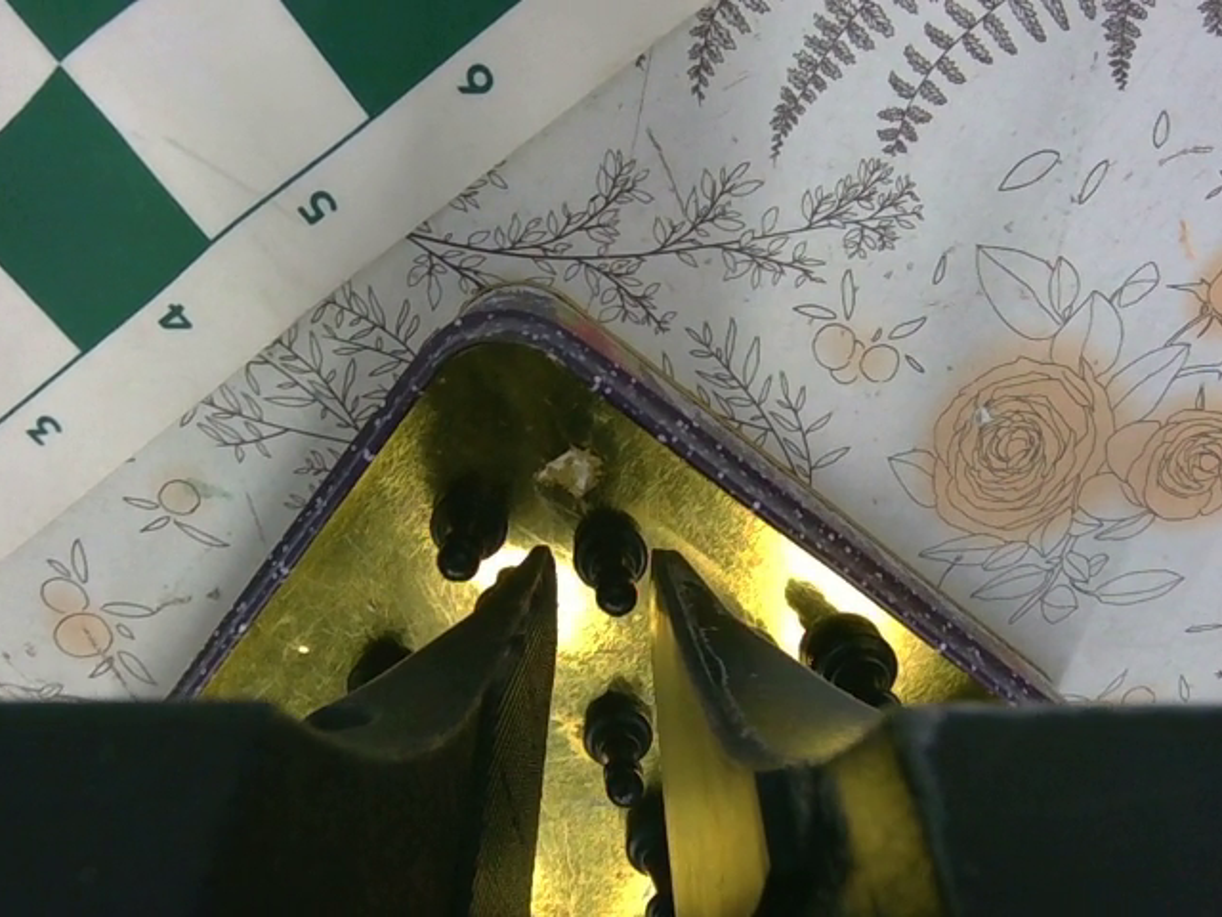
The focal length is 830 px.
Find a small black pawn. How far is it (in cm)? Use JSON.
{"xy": [610, 545], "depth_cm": 16.8}
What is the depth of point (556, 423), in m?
0.166
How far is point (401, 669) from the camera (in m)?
0.091
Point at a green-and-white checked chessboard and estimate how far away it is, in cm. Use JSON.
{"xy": [104, 176], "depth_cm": 15.0}
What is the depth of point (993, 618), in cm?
19.3
